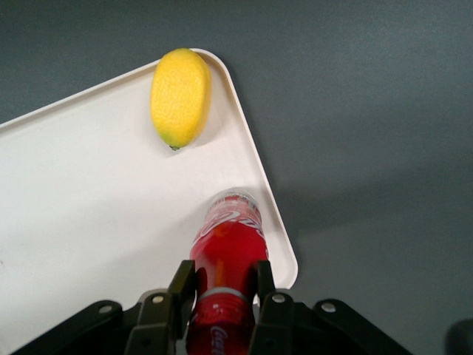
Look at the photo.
whats closer to the camera the yellow fruit or the cream-white tray
Reply in plain English.
The yellow fruit is nearer.
Give your best guess for how wide the yellow fruit is. In inches, please. A rough figure will do. Reply in plain English.
Close to 2 inches.
Could you tell me how long the yellow fruit is in the real world (inches)? A rough figure will do. Reply in plain English.
Somewhere around 3 inches.
Between the coke bottle at x=227, y=254 and the yellow fruit at x=181, y=97, how far is it (inches)? A rough figure will do. Reply in plain English.
Roughly 5 inches in a straight line.
